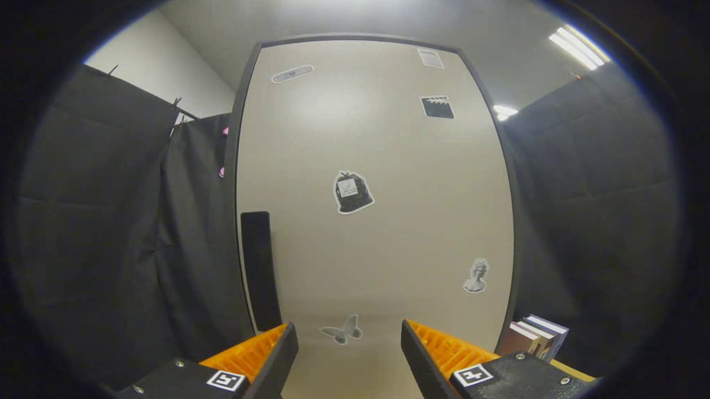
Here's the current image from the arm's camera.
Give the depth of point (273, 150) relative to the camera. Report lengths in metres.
0.253 m
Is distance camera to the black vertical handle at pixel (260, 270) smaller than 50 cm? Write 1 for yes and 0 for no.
1
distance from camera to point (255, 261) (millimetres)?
213 mm
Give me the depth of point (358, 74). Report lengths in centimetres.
28.1 cm
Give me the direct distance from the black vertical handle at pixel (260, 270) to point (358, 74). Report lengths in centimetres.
32.0 cm
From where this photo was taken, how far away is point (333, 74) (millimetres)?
279 mm
